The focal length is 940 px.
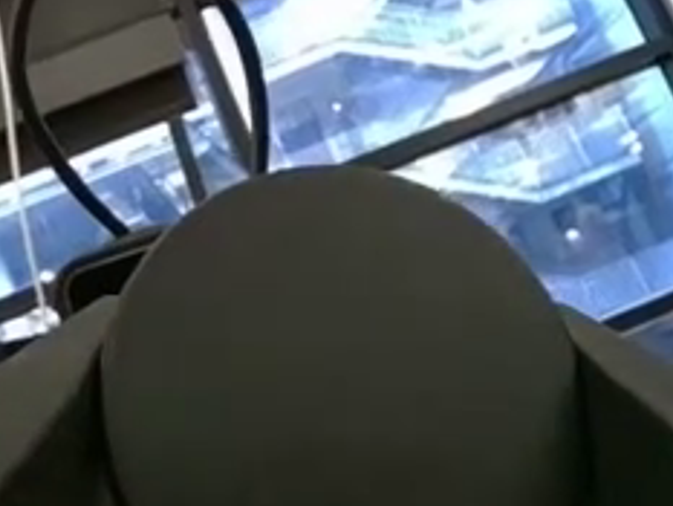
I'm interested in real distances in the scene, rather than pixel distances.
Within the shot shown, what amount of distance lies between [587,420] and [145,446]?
4.1cm

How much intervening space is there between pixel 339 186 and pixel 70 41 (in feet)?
11.511

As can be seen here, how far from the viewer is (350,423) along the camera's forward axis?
0.086 meters

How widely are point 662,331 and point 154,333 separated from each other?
3.688 m

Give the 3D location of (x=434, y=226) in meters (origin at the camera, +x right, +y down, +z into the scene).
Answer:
(0.009, -0.003, 0.092)

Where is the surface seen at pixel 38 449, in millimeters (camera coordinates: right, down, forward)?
(-23, 15, 70)

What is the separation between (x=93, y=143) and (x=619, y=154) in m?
1.973

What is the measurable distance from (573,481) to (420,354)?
18mm

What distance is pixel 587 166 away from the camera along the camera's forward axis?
3.600 meters

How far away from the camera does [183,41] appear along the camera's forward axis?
3400 millimetres

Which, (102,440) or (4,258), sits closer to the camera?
(102,440)

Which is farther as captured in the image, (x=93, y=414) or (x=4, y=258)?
(x=4, y=258)

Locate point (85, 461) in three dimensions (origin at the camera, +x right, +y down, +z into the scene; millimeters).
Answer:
(-22, 18, 83)

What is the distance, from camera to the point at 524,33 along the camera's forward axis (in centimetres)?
359.3

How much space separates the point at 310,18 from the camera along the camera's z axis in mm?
3541

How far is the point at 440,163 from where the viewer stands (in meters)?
3.567

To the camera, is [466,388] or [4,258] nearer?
[466,388]

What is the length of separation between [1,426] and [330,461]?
29 millimetres

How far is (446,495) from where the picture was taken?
0.281ft

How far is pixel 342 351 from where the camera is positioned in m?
0.087

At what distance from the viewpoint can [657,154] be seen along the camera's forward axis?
3.612m
